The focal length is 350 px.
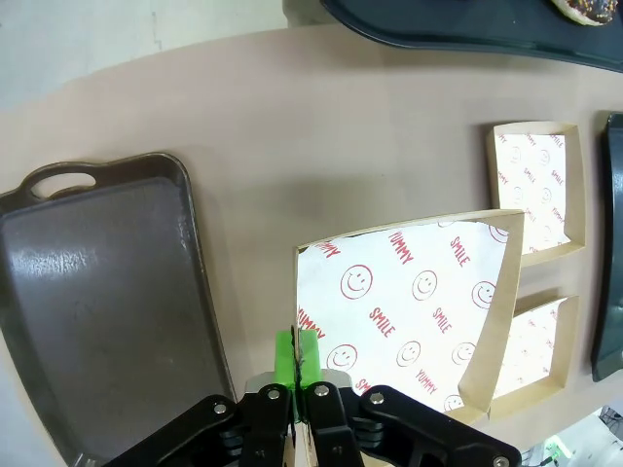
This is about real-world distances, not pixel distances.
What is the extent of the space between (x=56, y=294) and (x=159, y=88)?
0.811 feet

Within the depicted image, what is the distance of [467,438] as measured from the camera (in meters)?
0.078

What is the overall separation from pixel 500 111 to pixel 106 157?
1.354ft

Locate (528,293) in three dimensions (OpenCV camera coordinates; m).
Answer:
(0.267, 0.064, 0.363)

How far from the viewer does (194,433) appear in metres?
0.080

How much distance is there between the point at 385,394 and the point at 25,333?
43.5 centimetres

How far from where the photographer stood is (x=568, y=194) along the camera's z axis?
34.5 cm

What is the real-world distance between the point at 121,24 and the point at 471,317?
1.327 feet

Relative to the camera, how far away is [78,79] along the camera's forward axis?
287mm

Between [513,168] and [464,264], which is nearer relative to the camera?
[464,264]

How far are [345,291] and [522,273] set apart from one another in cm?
31.0

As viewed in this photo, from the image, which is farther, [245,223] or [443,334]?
[245,223]

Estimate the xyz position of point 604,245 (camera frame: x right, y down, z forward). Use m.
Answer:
(0.406, 0.007, 0.355)

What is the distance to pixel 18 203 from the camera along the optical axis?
295mm

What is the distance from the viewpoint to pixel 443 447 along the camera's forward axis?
3.03 inches

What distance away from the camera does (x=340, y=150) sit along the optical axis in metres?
0.321

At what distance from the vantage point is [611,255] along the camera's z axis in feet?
1.114

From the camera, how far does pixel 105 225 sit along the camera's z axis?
31.3 cm

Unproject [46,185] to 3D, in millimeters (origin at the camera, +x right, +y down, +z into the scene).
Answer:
(-275, -58, 300)

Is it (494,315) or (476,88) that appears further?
(476,88)

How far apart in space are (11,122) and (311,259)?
15.50 inches
